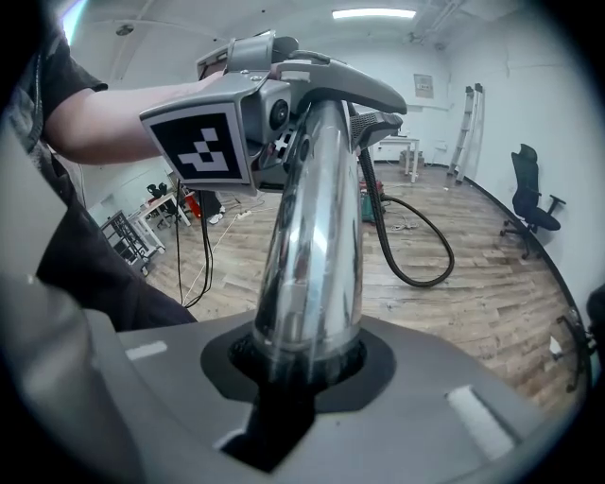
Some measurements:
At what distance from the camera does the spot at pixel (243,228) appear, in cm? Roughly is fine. That's 189 centimetres.
